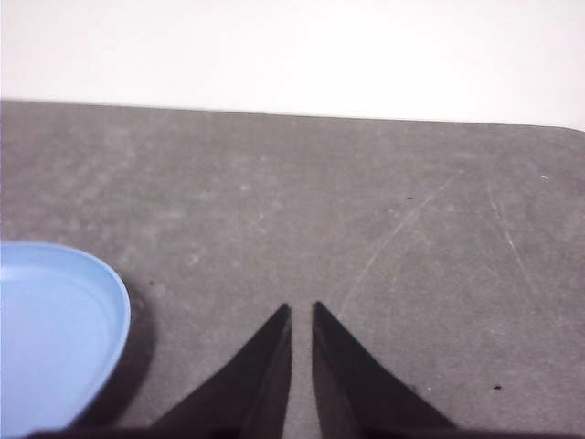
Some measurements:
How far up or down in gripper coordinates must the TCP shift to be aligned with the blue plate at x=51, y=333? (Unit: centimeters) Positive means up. -9.8
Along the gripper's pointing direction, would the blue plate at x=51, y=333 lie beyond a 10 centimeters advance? Yes.
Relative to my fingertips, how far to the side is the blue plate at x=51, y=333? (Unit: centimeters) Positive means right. -16.5
